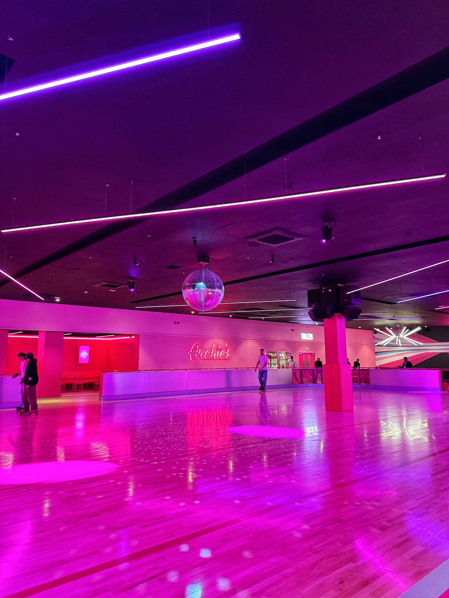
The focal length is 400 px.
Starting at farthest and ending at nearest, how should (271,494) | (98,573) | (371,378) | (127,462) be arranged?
(371,378)
(127,462)
(271,494)
(98,573)

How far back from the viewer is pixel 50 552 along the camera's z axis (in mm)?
2615

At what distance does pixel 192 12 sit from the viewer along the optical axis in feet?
9.59

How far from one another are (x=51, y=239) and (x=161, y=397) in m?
9.51

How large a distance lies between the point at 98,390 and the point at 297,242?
52.4ft

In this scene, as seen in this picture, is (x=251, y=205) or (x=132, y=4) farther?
(x=251, y=205)

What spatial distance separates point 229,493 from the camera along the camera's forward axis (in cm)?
380

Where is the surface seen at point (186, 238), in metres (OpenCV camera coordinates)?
(-0.76, -1.21, 7.89)

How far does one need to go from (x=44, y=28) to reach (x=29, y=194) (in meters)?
3.17

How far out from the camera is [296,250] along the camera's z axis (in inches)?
349

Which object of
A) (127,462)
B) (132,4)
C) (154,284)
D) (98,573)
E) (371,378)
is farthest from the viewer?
(371,378)

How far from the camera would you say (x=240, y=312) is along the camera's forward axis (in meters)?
19.3

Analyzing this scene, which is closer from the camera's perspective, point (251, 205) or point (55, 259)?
point (251, 205)

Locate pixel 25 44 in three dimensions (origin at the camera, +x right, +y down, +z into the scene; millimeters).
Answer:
(-1581, -2023, 3148)

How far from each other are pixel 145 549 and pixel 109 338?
20250 mm

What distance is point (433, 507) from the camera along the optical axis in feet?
11.2

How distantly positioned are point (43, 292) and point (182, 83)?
39.0ft

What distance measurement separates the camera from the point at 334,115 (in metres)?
4.15

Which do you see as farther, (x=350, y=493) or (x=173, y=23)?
(x=350, y=493)

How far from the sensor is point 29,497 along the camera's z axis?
12.2 feet

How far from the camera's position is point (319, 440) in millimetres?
6477

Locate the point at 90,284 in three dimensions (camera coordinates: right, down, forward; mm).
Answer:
(-4239, -447, 12508)

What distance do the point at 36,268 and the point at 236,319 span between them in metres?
13.2
